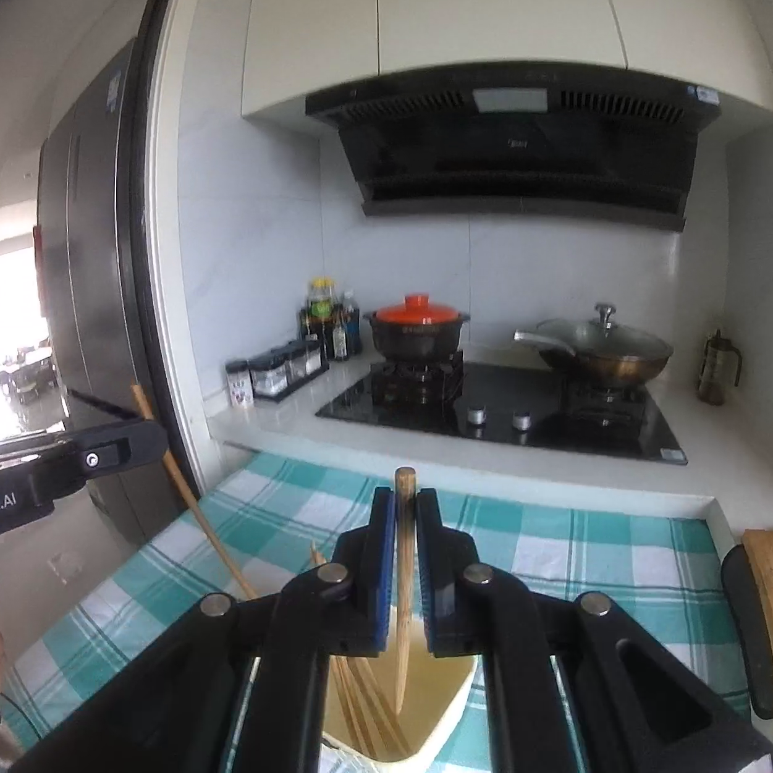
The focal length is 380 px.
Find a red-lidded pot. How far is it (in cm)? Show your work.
Location: (417, 332)
Endpoints: (371, 328), (461, 328)
Size in pixels = 461 − 371 = 90 px
Actual size ≈ 20.3 cm
Distance = focal length × actual size ÷ size in pixels = 380 × 20.3 ÷ 90 = 85.7 cm
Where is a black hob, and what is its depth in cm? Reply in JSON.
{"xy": [502, 408], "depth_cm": 78.4}
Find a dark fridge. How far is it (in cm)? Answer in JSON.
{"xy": [94, 266], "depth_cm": 72.1}
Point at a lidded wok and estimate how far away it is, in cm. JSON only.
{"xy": [606, 353], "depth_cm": 61.7}
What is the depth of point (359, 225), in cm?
109.9
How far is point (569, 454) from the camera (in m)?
0.61
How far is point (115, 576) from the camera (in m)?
0.41
